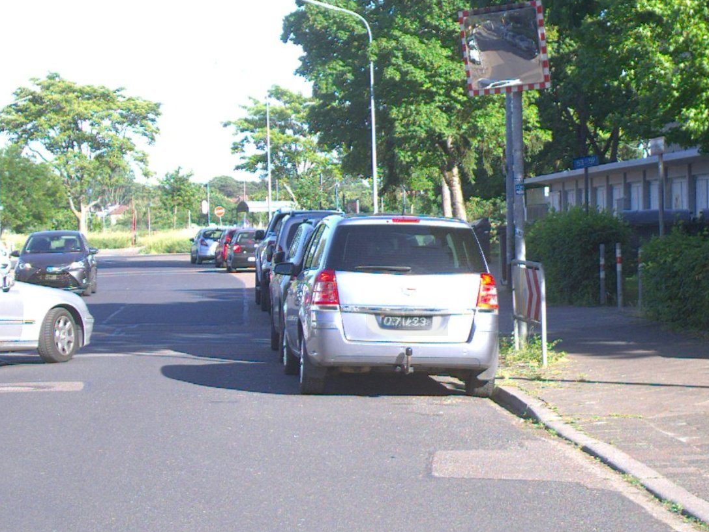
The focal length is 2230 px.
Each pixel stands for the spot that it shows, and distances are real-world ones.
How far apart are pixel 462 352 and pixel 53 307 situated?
6.69m

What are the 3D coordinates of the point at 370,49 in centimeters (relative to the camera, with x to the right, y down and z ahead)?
(55, -740, 7685)

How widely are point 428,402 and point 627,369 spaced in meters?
2.65

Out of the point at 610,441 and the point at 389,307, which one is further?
the point at 389,307

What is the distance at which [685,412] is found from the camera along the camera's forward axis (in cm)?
1583

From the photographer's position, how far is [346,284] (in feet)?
62.9

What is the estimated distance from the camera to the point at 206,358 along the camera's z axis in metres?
22.0

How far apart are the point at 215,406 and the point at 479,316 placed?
3307 millimetres

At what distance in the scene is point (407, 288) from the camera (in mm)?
19137

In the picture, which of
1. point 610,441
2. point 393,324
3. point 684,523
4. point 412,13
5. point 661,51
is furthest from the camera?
point 412,13

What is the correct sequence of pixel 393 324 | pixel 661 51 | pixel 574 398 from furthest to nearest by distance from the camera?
pixel 661 51, pixel 393 324, pixel 574 398

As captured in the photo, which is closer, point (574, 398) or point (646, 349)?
point (574, 398)

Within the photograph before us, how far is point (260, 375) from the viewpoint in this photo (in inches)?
766

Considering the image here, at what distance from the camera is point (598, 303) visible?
3021 cm

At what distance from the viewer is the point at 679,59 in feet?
119

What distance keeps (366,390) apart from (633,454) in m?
4.77

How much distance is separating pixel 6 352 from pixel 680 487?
12897mm

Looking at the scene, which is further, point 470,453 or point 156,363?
point 156,363

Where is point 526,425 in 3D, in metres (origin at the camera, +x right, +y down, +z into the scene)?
(1.18, 1.09, 15.36)

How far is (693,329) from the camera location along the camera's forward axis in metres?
24.1

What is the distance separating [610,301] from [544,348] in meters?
8.24

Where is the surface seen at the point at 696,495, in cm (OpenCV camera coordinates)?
(179, 120, 1173)

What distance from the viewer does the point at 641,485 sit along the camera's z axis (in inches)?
467
